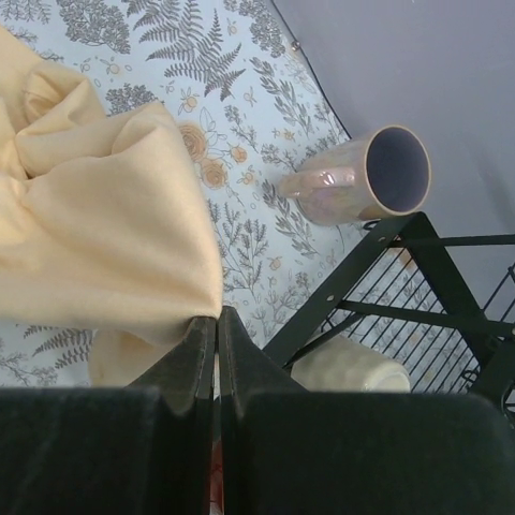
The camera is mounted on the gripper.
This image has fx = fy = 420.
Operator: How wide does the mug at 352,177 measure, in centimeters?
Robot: I'd say 8.0 centimetres.
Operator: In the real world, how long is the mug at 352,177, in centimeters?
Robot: 13.6 centimetres.
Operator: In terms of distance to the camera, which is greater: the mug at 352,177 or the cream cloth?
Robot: The more distant is the mug.
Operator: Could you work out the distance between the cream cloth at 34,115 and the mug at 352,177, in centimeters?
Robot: About 27.3 centimetres, straight-line.
